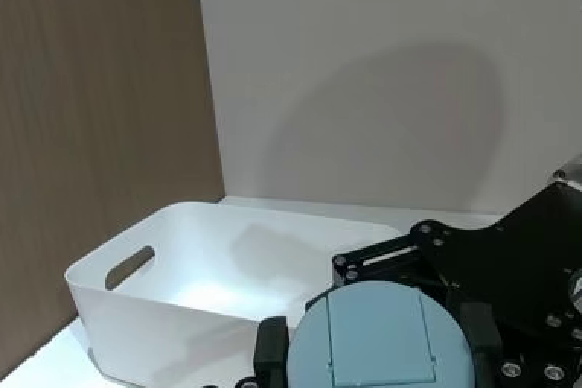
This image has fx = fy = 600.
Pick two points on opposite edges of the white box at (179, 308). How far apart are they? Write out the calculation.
Actual size ≈ 26.6 cm
Endpoints: (97, 361), (320, 218)
Size in the image = √((320 - 97)² + (361 - 218)²) = 265 px
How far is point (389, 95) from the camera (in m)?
0.86
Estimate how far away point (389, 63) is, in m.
0.85
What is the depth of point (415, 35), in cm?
82.4
